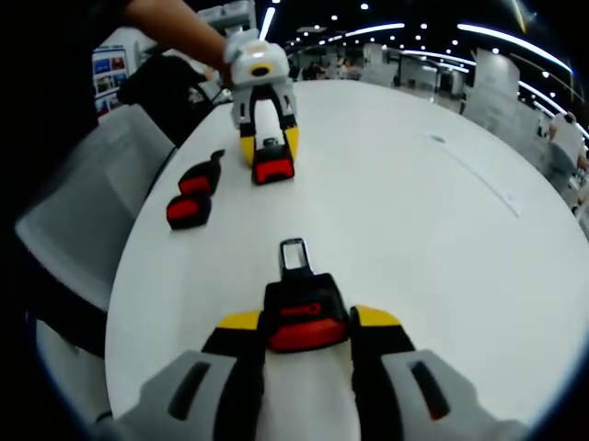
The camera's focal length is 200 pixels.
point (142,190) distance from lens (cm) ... 30.4
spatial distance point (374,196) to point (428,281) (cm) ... 11.3
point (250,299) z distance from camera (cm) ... 13.7
